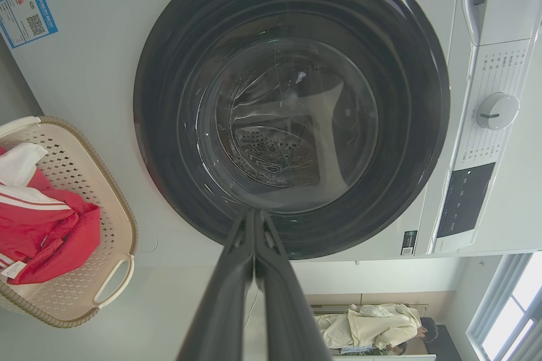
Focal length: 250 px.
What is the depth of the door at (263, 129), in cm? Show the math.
Actual span ≈ 42.8 cm
Edge pixels: (135, 129), (446, 129)
Span in pixels = 446 − 135 = 311 px
Distance = focal length × actual span / span in pixels = 250 × 42.8 / 311 = 34.4 cm
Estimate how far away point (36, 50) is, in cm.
34.1
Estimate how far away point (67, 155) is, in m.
0.370
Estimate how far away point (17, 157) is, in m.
0.342
